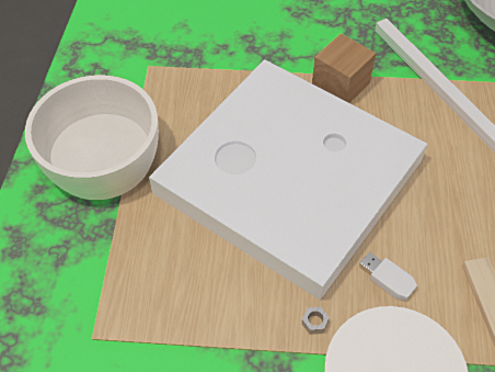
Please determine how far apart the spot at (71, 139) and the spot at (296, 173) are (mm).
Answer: 184
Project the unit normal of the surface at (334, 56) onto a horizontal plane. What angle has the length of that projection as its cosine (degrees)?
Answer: 90
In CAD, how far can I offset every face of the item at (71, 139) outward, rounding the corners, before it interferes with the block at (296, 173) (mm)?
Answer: 7
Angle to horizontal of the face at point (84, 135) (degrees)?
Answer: 0
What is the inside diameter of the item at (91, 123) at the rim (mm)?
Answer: 90
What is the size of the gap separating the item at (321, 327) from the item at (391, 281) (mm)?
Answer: 45
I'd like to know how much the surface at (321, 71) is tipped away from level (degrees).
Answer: 90
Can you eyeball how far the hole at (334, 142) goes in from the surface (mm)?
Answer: 6
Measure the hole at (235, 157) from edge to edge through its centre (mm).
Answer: 32
